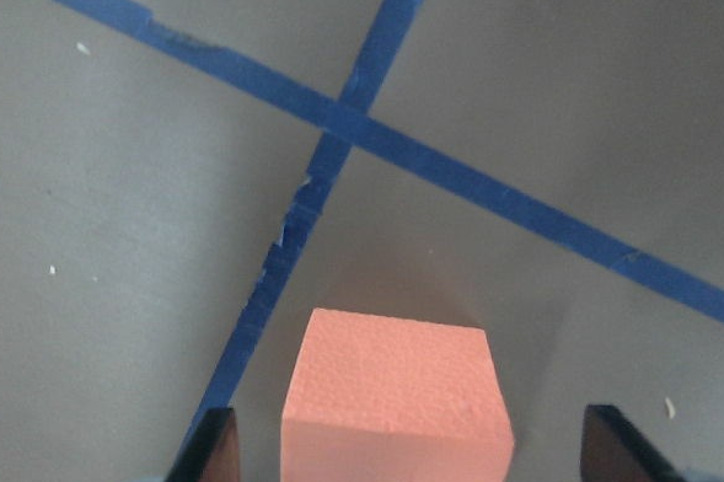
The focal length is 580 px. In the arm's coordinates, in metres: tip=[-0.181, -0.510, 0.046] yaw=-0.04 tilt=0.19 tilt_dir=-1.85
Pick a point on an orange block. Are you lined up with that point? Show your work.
Orange block: pixel (396, 455)
Where the gripper would land: (407, 420)
Gap right in the picture ≈ -0.003 m
Gap up in the picture ≈ 0.000 m
Picture right, in the arm's axes = (cos(yaw), sin(yaw)) = (cos(-0.04), sin(-0.04)) = (0.999, -0.040)
Picture up, in the arm's axes = (-sin(yaw), cos(yaw)) = (0.040, 0.999)
Move = gap right × picture right + gap up × picture up = -0.003 × (0.999, -0.040) + 0.000 × (0.040, 0.999) = (-0.003, 0.000) m
New position = tip + move = (-0.181, -0.510) + (-0.003, 0.000) = (-0.184, -0.510) m
Distance to move = √((-0.003)² + 0.000²) = 0.003 m
Lined up (within 0.02 m)? 0.003 < 0.02, so yes
